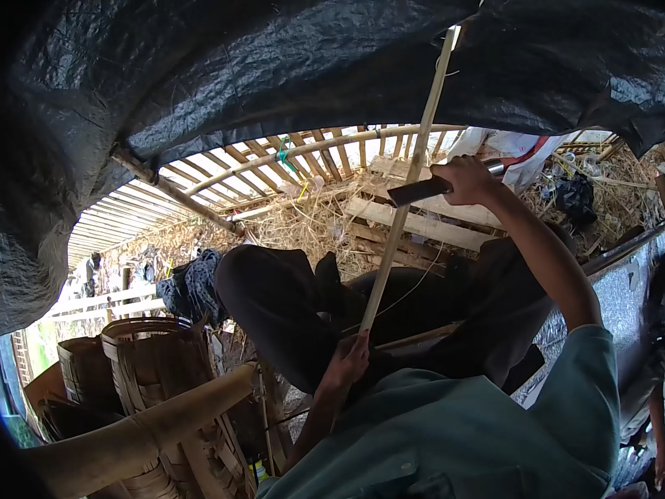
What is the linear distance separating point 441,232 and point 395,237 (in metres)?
0.537

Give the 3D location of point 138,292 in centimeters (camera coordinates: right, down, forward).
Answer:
(-156.0, 34.1, 158.0)

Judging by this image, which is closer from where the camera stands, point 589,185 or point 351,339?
point 351,339

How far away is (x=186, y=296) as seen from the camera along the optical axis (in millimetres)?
1259

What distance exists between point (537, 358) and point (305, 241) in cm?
110.9

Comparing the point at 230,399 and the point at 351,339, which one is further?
the point at 230,399

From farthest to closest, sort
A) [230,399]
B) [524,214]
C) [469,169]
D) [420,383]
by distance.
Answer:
[230,399] → [420,383] → [469,169] → [524,214]

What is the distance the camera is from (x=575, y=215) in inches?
38.81

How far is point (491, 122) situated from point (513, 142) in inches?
9.25

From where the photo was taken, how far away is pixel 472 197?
1.217ft

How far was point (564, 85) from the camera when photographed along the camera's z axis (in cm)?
38.4

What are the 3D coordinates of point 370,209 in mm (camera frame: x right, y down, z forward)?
(143, -149, 949)

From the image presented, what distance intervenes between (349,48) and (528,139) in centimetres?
78.6

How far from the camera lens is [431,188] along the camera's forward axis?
389 millimetres

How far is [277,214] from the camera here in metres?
1.322

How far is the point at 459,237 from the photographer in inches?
32.46

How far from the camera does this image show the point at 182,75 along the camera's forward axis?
1.501 ft

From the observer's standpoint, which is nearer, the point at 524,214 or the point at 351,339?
the point at 524,214

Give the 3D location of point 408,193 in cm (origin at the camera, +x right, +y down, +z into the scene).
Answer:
(11.9, -8.9, 38.6)

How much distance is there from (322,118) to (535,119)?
73.2 cm

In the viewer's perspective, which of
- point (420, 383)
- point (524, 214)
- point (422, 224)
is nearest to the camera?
point (524, 214)

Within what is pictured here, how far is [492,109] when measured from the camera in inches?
23.79

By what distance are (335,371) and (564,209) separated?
1570 millimetres
